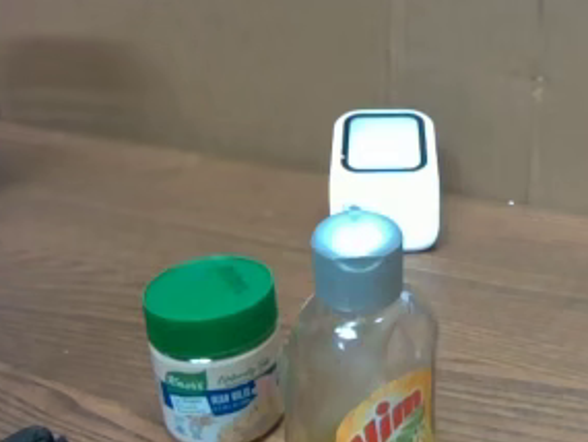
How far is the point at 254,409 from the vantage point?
1.172 ft

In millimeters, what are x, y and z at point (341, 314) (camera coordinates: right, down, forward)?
(17, 32, 228)

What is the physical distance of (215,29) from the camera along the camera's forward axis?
761mm

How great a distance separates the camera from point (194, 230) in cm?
62.8

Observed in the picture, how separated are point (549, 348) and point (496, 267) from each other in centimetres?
11.4

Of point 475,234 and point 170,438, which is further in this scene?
point 475,234

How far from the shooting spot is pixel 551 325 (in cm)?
43.7

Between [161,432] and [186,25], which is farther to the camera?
[186,25]

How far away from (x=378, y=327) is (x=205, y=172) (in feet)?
1.837

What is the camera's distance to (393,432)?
23.6 centimetres

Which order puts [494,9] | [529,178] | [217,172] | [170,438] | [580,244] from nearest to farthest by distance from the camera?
1. [170,438]
2. [580,244]
3. [494,9]
4. [529,178]
5. [217,172]

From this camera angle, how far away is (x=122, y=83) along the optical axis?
2.868 ft

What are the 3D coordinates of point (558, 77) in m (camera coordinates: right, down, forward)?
(0.234, -0.128, 0.563)

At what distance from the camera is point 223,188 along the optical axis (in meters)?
0.716

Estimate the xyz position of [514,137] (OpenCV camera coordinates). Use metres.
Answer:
(0.209, -0.079, 0.607)

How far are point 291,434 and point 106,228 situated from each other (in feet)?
1.415

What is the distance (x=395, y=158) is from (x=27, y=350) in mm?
302

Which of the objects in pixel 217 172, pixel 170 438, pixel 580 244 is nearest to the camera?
pixel 170 438

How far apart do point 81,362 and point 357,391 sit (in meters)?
0.277

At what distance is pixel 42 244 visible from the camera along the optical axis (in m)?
0.625

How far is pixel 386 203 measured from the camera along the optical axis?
53.8cm

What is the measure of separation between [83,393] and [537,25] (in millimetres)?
450
